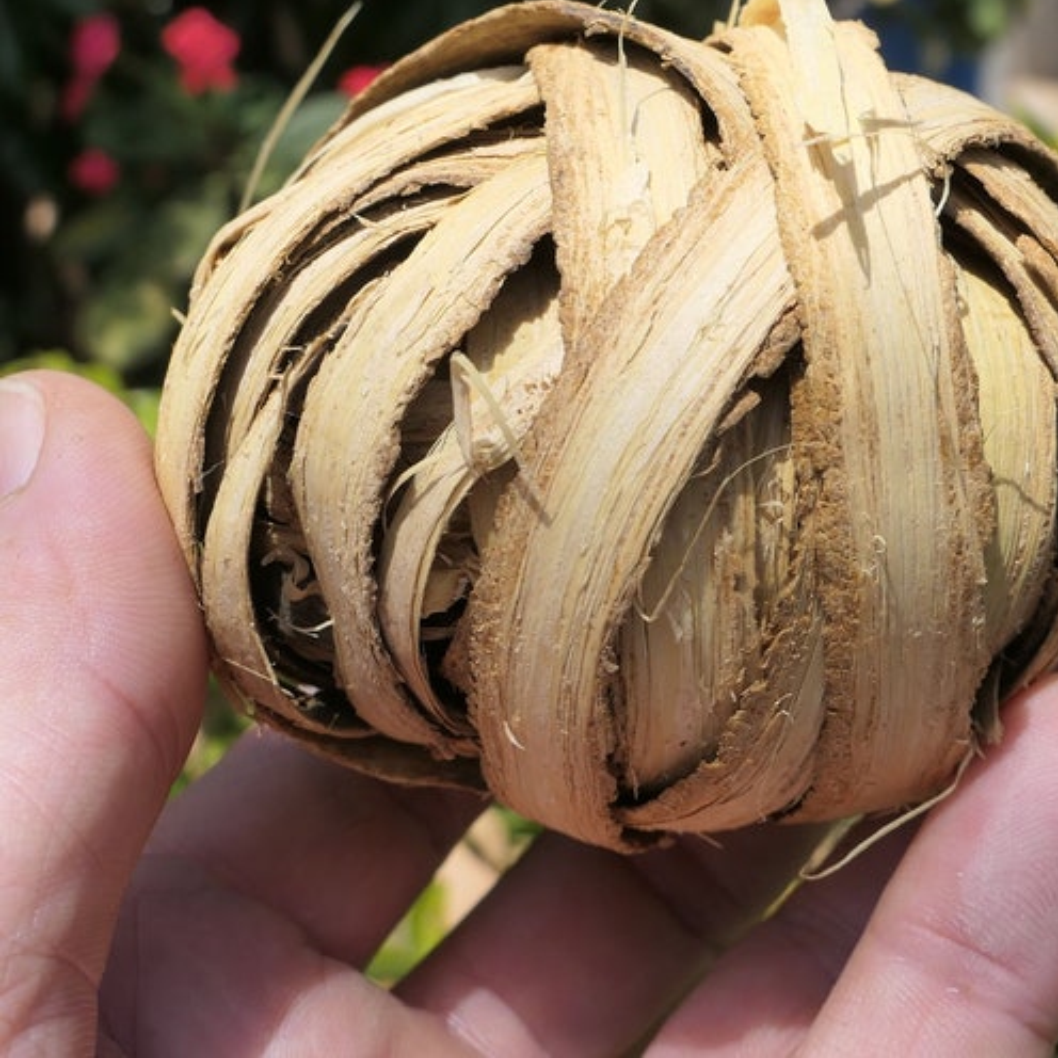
The distance of pixel 698,481 from the red flower at 88,60 is about 432 millimetres.
The photo places pixel 564,436 at a depth of 449 millimetres.
distance from pixel 564,436 to pixel 101,606 is roughly 111 millimetres
Looking through the camera, the red flower at 88,60 is about 801 millimetres away.
